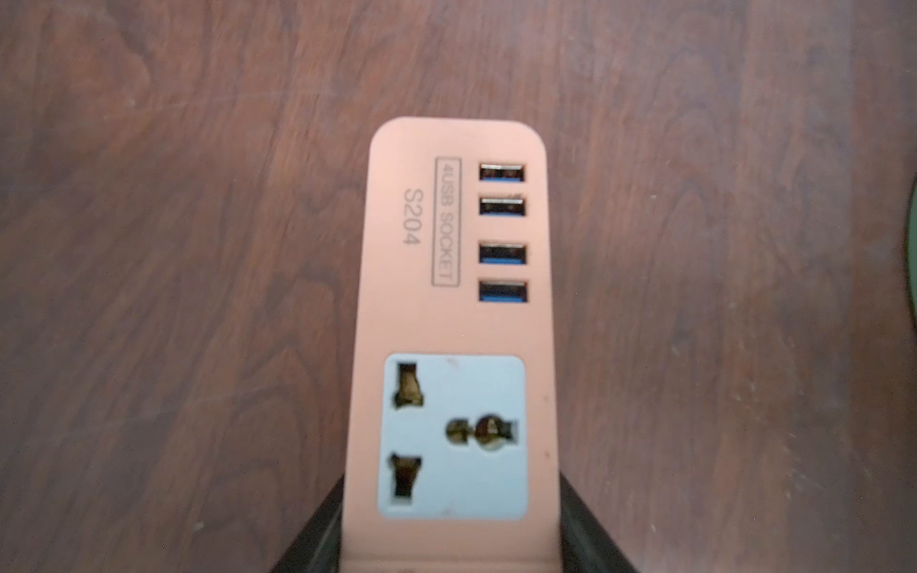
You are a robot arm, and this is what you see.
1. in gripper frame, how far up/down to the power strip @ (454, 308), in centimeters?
Up by 4.8 cm.
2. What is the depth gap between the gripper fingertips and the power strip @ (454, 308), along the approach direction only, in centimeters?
Around 0.9 cm.
